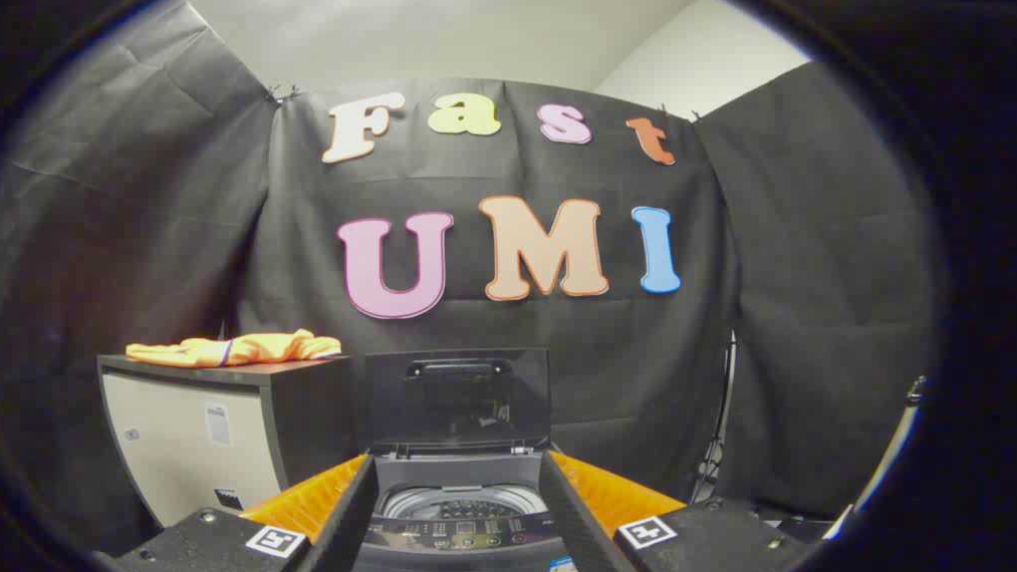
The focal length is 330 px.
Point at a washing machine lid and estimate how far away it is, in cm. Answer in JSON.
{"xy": [460, 399], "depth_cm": 57.9}
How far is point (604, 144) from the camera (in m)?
0.858
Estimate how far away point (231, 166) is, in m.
0.679
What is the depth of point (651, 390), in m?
0.822
